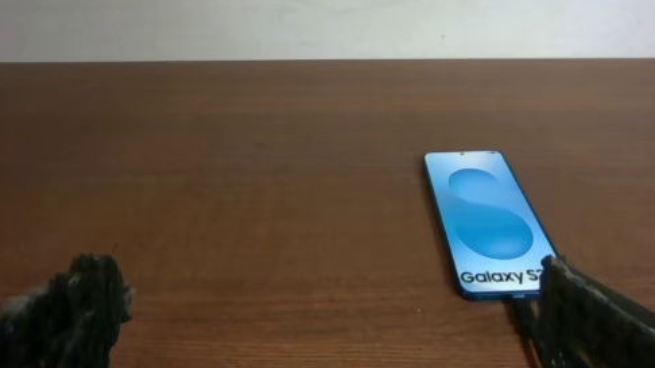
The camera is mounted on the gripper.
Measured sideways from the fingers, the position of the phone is 11.6cm right.
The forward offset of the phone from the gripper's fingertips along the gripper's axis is 18.6cm.
